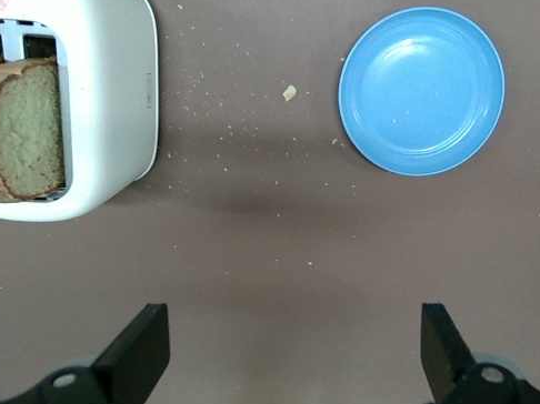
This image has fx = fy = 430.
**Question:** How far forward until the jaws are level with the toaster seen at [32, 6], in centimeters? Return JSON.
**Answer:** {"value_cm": 18.1}

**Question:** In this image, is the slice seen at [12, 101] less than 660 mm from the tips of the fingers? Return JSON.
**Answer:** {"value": true}

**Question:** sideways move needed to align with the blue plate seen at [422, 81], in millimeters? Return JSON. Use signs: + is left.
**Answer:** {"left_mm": -129}

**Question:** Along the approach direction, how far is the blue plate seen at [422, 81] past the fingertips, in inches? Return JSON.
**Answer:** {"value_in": 14.4}

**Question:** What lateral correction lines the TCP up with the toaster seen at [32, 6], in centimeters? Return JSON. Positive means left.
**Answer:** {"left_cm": 21.6}

